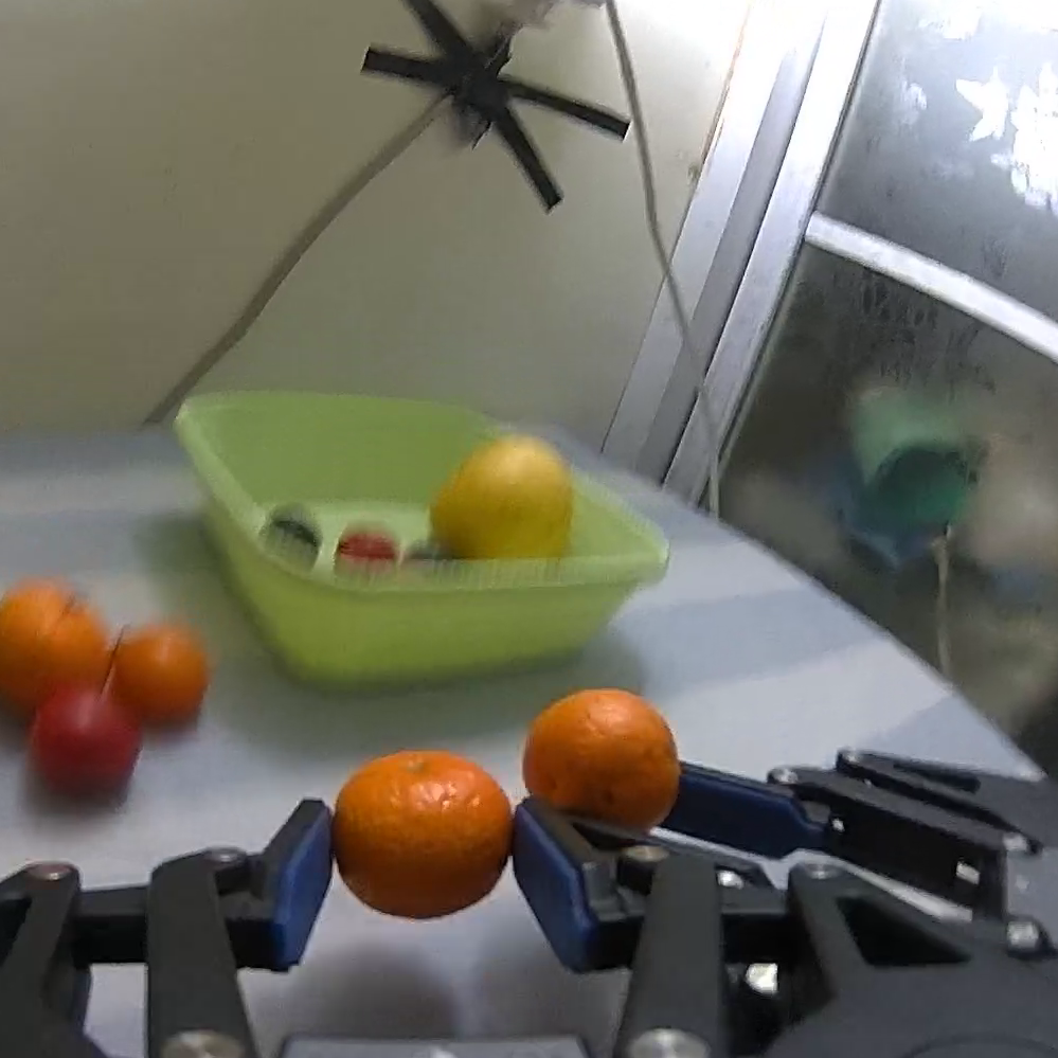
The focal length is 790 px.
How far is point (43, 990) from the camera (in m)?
0.067
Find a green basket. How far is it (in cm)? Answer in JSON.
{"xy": [347, 459], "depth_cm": 38.4}
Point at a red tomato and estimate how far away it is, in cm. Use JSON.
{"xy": [83, 740], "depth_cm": 18.5}
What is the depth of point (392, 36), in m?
0.379
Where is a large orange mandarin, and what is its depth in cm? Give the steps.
Pixel: (417, 822)
Edge pixels: (422, 751), (422, 918)
Size in pixels = 918 - 751 = 167 px
Real size ~ 3.1 cm
Depth = focal length * real size / size in pixels = 790 * 3.1 / 167 = 14.7 cm
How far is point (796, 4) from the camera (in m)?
0.466
